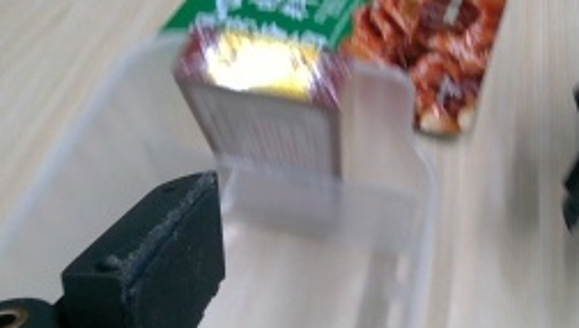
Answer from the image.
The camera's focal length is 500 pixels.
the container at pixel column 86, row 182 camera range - 21 centimeters
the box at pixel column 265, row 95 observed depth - 17 centimeters
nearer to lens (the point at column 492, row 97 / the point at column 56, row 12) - The point at column 492, row 97
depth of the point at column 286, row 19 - 36 centimeters
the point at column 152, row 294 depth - 7 centimeters
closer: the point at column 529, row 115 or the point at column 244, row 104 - The point at column 244, row 104
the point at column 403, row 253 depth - 26 centimeters
